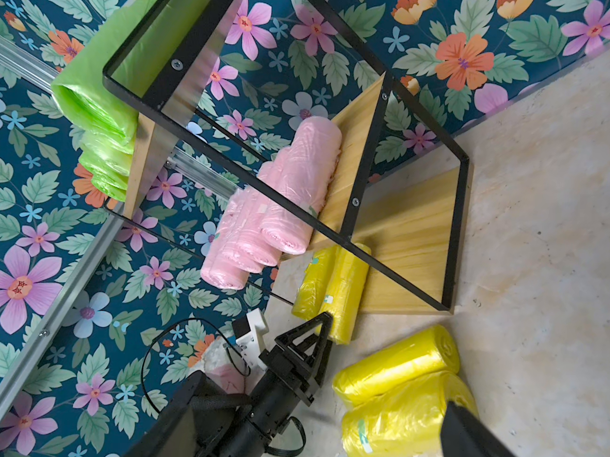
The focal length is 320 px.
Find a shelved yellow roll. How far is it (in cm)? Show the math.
Pixel: (348, 277)
Endpoints: (325, 292), (360, 301)
Size in pixels = √((360 - 325)² + (301 - 292)²) = 36 px
Actual size ≈ 4.9 cm
Distance = focal length · actual size / size in pixels = 320 · 4.9 / 36 = 43.6 cm
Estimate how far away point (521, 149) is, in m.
0.380
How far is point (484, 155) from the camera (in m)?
0.424
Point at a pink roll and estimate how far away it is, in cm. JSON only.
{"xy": [310, 159], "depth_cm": 31.9}
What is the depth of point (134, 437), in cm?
64.4
